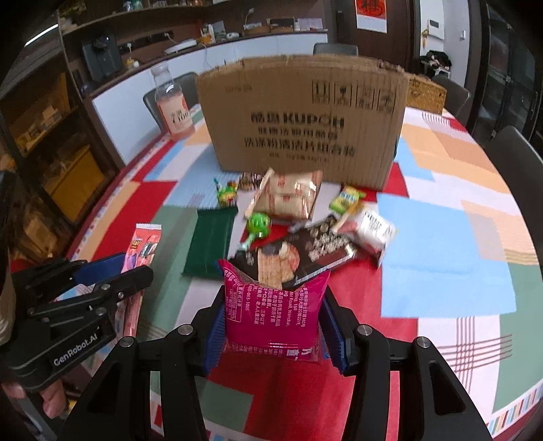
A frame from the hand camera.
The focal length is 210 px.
Pixel (204, 62) is at a depth of 1.127 m.
Pixel (204, 62) and pixel (315, 377) sit about 1.823 m from each other.
From the viewpoint of this photo, pixel (373, 304) is 0.168 m away.
